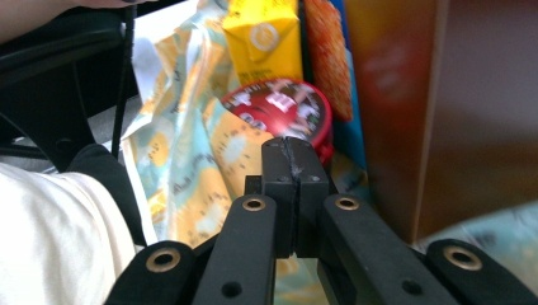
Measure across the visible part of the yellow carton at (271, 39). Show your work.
Real span ≈ 3.9 cm
Edges: (228, 43), (299, 37)
Span in pixels = √((299 − 228)² + (43 − 37)²) = 71 px
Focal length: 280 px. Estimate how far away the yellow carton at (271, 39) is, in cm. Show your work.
Depth = focal length × real span ÷ span in pixels = 280 × 3.9 ÷ 71 = 15.4 cm
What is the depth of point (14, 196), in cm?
17.2
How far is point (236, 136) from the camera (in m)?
0.130
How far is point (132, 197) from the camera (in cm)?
25.9
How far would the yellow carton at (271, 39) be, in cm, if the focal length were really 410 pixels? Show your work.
Depth = focal length × real span ÷ span in pixels = 410 × 3.9 ÷ 71 = 22.5 cm
